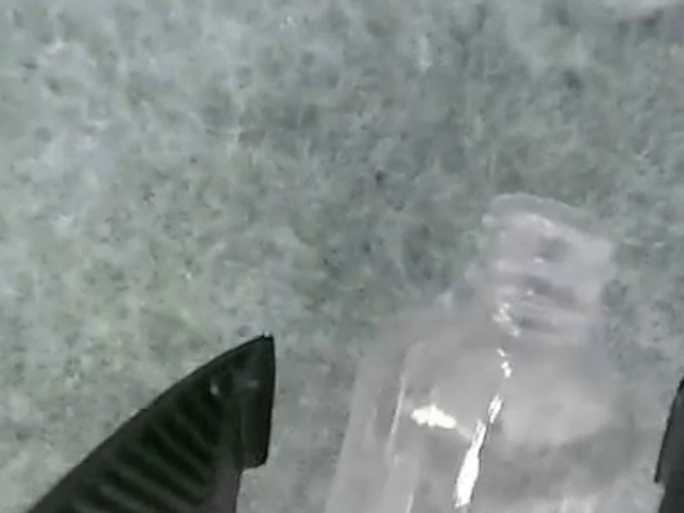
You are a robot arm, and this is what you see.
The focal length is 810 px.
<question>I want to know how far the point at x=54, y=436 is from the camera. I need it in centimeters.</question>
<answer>14.7</answer>
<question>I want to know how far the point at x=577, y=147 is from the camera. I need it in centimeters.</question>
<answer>13.3</answer>
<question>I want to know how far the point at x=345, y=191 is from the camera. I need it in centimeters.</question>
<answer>13.4</answer>
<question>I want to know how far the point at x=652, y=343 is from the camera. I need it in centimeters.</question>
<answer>14.5</answer>
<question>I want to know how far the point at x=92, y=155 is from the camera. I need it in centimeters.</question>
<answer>13.0</answer>
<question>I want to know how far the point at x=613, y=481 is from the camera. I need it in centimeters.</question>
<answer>15.4</answer>
